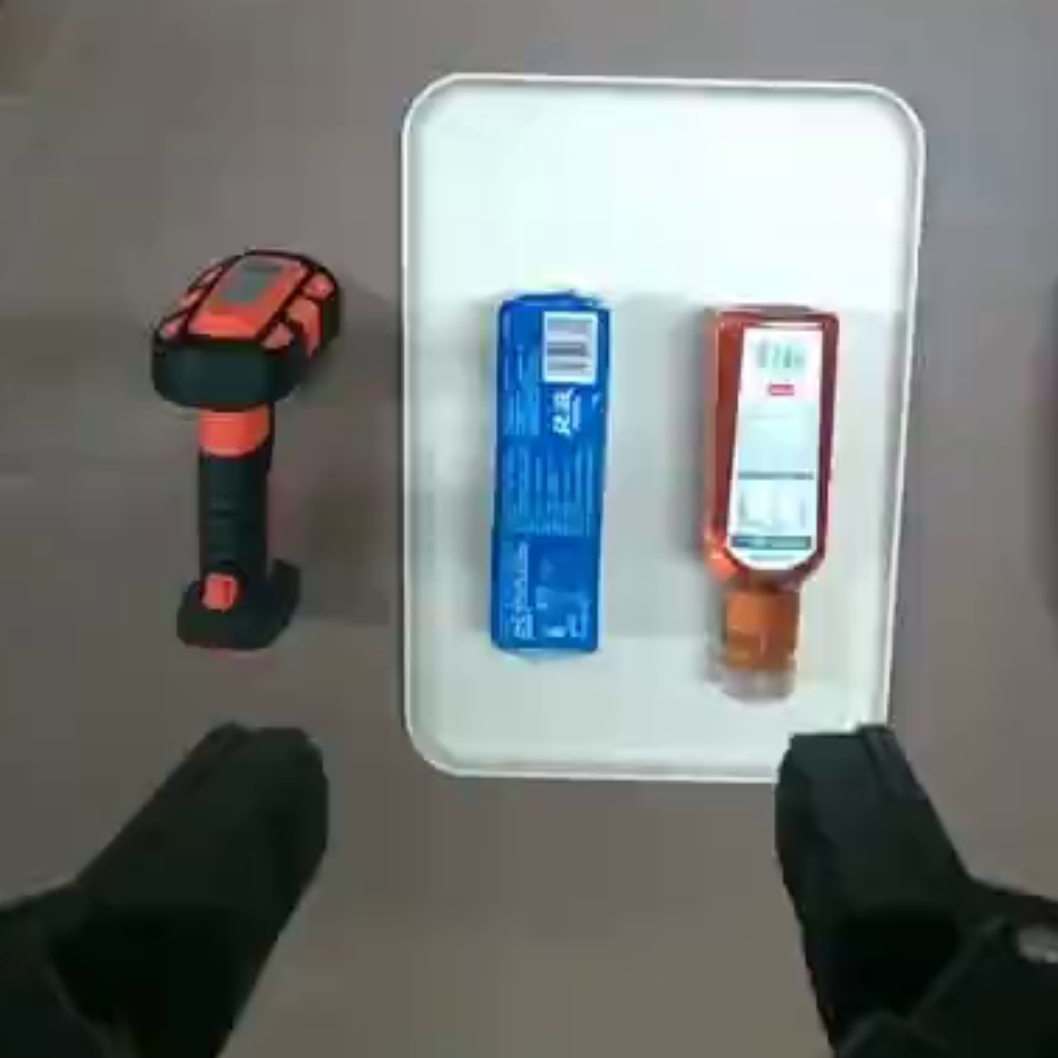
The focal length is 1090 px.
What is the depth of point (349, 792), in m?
0.619
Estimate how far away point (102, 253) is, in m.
0.574
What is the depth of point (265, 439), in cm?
52.2
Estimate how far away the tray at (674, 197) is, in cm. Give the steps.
Physical size ≈ 38.1 cm
Edges: (647, 779), (664, 83)
Size in the image = √((664 − 647)² + (779 − 83)²) = 696 px
Depth = focal length × physical size / size in the image = 1090 × 38.1 / 696 = 59.7 cm
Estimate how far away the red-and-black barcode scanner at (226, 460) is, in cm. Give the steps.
Physical size ≈ 19.8 cm
Edges: (198, 643), (259, 249)
Size in the image = √((259 − 198)² + (643 − 249)²) = 399 px
Depth = focal length × physical size / size in the image = 1090 × 19.8 / 399 = 54.1 cm
